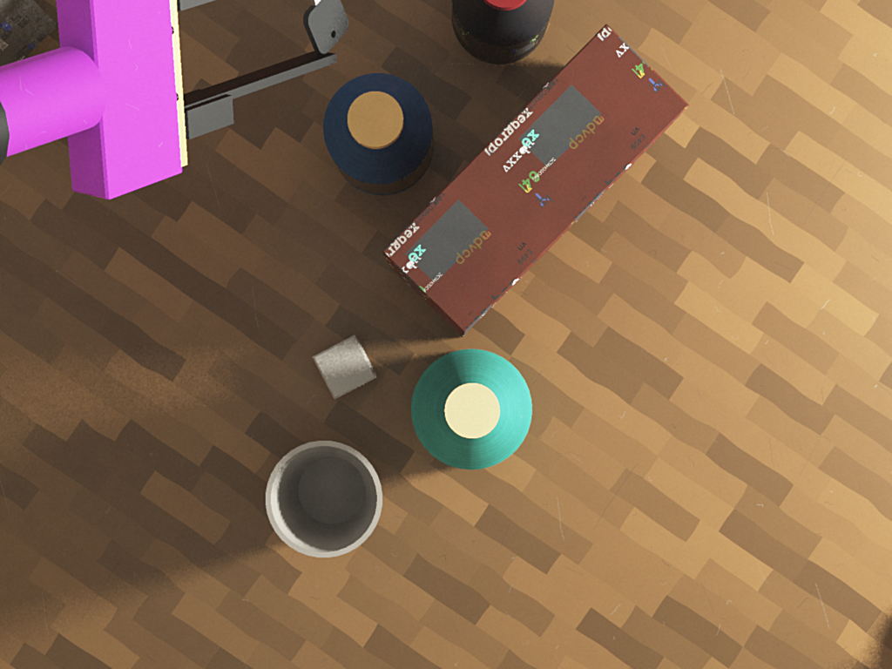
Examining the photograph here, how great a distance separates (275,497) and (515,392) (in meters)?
0.150

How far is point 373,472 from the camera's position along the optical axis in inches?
60.53

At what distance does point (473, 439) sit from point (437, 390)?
34mm

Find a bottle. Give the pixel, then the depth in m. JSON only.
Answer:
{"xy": [471, 408], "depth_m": 1.496}

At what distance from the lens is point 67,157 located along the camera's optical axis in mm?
1647

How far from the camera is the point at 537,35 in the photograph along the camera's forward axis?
1.569 meters

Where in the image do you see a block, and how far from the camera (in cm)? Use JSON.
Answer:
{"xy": [345, 367], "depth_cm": 161.8}

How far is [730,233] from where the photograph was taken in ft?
5.402

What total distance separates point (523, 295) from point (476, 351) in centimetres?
11.5

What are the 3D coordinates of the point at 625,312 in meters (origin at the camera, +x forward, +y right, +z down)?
(1.646, 0.108, -0.013)

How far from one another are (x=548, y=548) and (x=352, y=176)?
270 mm

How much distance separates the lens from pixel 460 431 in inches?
58.88

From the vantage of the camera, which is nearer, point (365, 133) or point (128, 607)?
point (365, 133)

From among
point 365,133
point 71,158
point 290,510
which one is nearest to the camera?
point 71,158

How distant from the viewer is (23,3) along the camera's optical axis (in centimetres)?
152.9

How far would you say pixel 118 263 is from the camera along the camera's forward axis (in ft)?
5.402

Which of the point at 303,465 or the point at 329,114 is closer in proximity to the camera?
the point at 329,114

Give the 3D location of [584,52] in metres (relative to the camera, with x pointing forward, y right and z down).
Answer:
(1.429, 0.072, -0.147)

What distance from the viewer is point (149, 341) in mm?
1646
